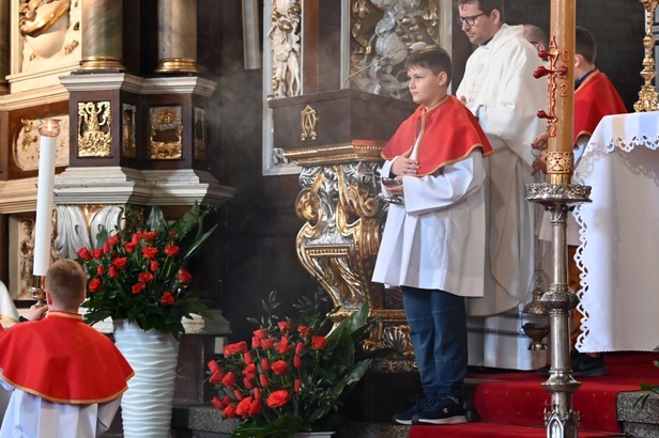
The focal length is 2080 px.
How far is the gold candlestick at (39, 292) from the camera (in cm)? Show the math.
Edge pixels: (37, 275), (39, 307)
Physical size: about 11.0 cm
Size in the image = sqrt((39 - 37)^2 + (307 - 275)^2) = 32 px
Depth = focal length * physical size / size in the image = 2080 * 11.0 / 32 = 715.0 cm
